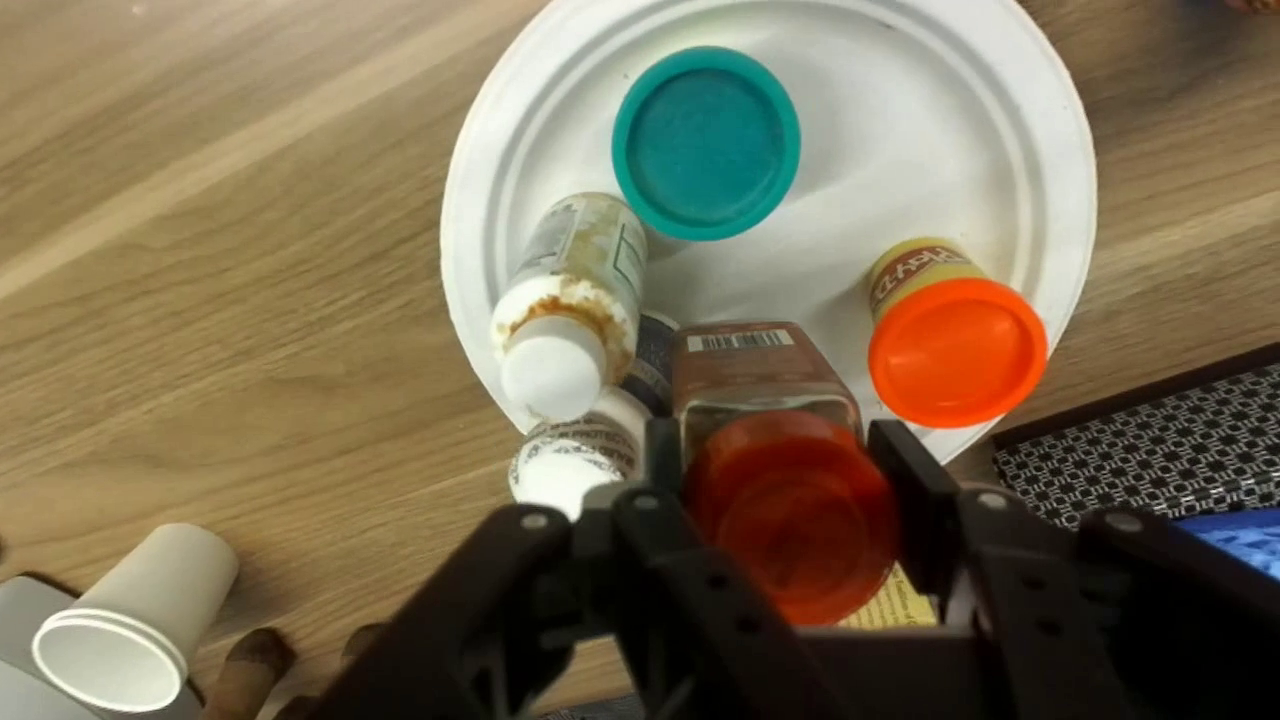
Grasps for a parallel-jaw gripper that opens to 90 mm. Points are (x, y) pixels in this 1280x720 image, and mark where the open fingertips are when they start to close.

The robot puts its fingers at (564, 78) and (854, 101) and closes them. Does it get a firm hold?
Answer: Yes

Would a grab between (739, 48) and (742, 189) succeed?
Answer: No

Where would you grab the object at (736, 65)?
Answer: [[588, 133], [827, 116]]

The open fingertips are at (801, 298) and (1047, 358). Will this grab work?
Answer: Yes

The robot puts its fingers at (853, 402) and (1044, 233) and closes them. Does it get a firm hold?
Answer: Yes

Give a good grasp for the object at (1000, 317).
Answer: [[834, 368], [1040, 258]]

